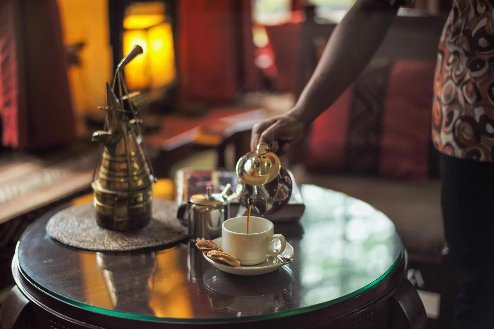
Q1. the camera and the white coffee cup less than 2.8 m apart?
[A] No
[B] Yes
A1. B

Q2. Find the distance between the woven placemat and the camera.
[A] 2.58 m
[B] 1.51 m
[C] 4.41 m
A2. B

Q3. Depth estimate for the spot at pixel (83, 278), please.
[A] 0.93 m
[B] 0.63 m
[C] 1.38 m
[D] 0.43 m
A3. C

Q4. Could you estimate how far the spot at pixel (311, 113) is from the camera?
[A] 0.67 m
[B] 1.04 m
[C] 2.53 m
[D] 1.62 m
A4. D

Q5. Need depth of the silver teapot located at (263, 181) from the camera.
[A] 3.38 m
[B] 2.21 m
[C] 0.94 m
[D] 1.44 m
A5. D

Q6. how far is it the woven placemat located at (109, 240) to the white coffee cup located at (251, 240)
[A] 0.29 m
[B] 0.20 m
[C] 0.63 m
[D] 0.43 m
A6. A

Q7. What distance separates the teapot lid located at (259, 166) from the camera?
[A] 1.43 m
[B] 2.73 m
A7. A

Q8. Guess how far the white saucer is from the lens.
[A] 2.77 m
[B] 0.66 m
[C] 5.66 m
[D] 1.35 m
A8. D

